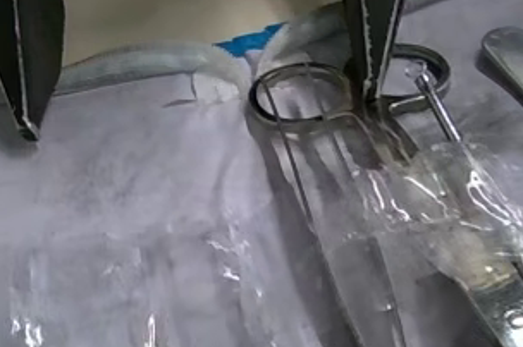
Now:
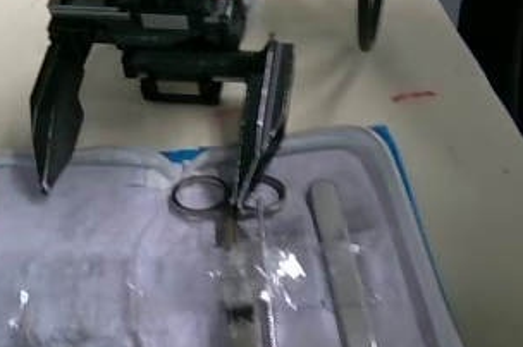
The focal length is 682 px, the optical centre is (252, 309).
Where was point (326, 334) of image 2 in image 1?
out of view
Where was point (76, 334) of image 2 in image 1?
out of view
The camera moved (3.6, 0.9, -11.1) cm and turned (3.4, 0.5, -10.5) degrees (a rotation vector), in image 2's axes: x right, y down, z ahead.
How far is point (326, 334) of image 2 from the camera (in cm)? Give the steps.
Same point in image 1: out of view, so can't triangulate
Depth ≈ 21.2 cm
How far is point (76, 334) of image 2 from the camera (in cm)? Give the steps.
Same point in image 1: out of view, so can't triangulate
Depth ≈ 20.9 cm
